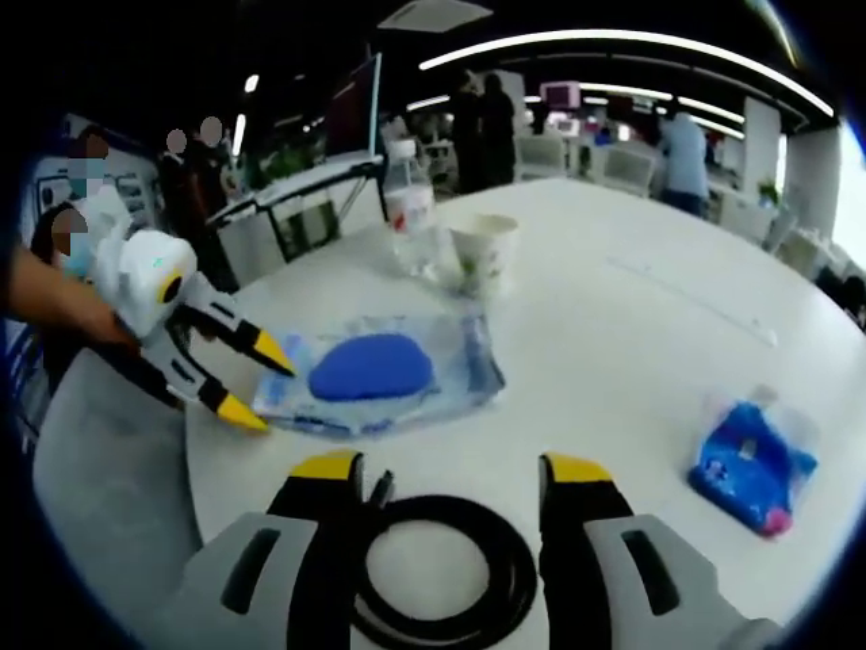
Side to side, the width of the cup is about 6cm.
